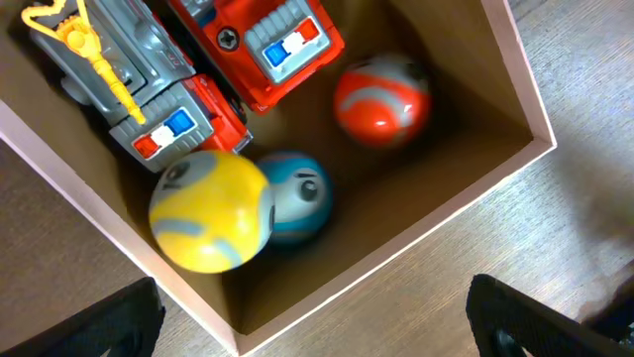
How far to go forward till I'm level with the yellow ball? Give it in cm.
5.1

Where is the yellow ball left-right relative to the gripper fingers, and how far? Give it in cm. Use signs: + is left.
4.5

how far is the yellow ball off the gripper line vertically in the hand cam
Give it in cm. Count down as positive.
-0.4

